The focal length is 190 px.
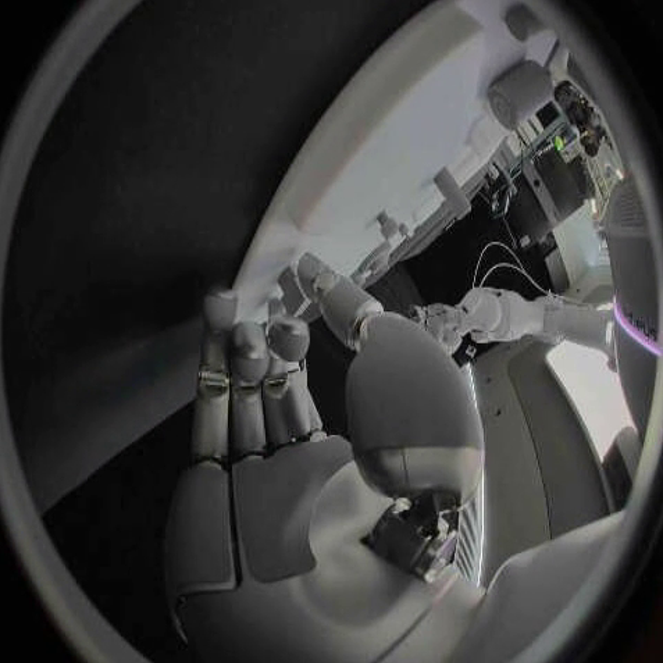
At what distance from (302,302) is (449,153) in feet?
0.498

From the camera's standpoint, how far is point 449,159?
0.376 feet

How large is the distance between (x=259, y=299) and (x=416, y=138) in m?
0.133

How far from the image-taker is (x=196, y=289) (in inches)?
3.50

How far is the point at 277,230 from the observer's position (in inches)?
3.52

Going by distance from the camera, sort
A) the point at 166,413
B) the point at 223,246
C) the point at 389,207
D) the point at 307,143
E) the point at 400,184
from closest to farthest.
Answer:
the point at 307,143 < the point at 223,246 < the point at 400,184 < the point at 389,207 < the point at 166,413

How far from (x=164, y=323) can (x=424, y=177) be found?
0.199 metres

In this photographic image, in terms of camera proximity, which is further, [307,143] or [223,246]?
[223,246]

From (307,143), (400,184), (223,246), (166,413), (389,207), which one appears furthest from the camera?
(166,413)

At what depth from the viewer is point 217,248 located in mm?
80

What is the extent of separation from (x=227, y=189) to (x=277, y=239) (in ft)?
0.125

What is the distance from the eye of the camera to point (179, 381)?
147 mm

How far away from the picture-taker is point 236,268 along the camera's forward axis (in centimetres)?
10.4

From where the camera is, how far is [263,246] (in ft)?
0.302

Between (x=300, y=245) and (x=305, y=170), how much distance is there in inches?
2.07

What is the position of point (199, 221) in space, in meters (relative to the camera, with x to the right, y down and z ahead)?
(-0.055, -0.037, 0.061)

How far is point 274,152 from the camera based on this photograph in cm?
6.1

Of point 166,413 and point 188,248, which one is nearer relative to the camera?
point 188,248

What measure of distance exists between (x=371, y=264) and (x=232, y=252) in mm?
234

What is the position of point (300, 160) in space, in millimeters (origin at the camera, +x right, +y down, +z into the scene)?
(-12, -57, 65)

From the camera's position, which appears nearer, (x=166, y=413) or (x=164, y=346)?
(x=164, y=346)

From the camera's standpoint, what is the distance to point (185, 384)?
0.163 metres

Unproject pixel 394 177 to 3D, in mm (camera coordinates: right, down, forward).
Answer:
(37, -72, 92)
